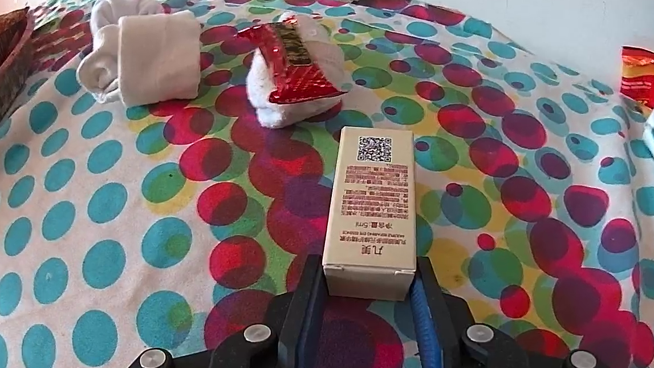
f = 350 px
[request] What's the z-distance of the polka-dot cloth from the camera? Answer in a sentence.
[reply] That's 12.6cm.
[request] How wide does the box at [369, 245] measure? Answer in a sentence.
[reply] It's about 2.8cm across.
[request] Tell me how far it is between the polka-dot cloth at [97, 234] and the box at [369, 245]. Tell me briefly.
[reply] Around 12.8cm.
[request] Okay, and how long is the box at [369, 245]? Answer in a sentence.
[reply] I make the box at [369, 245] about 6.4cm.
